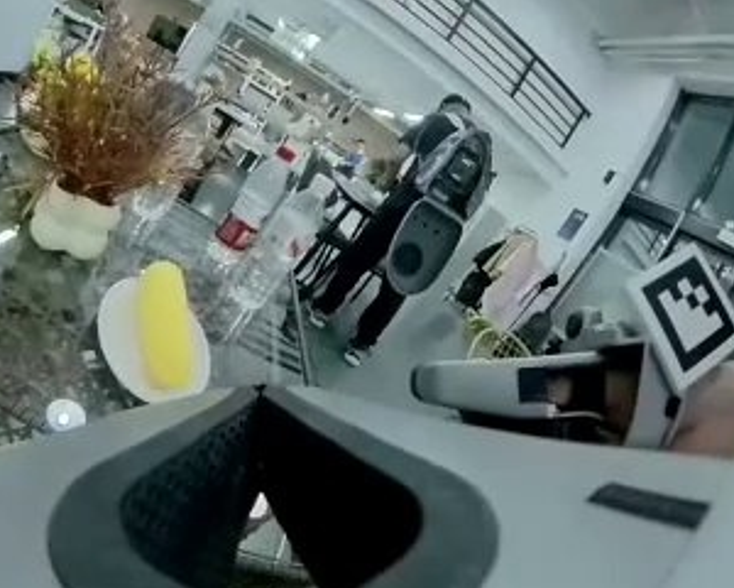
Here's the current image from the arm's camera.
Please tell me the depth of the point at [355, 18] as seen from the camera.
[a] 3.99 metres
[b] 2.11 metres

a

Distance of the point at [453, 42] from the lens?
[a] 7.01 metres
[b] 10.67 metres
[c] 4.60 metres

c

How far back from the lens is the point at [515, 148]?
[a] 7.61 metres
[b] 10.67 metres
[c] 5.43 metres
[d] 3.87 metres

c

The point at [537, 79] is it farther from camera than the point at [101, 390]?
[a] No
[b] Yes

b

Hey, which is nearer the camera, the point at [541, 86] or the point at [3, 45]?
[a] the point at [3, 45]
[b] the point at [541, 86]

a

